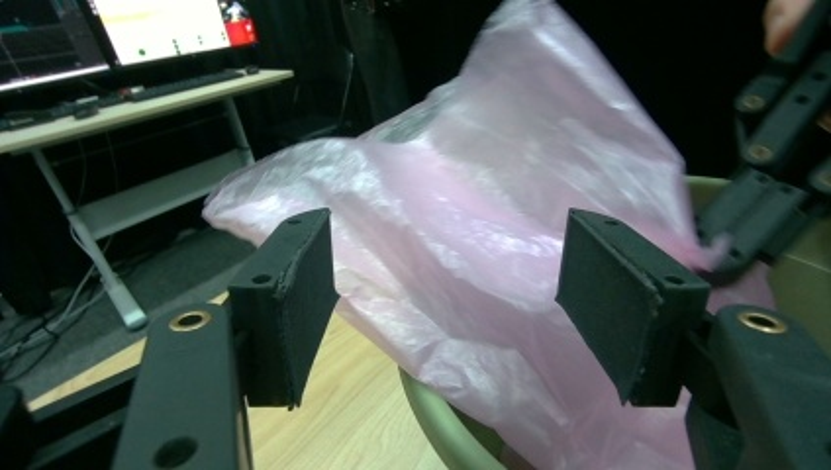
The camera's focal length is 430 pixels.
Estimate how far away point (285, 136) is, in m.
1.967
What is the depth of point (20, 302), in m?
1.691
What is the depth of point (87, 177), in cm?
172.9
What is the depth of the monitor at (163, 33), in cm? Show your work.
Actual size: about 59.6 cm
Opposite edges: (104, 33), (255, 33)
Size in pixels = 255 - 104 = 151 px
Depth = focal length * actual size / size in pixels = 430 * 59.6 / 151 = 169.7 cm
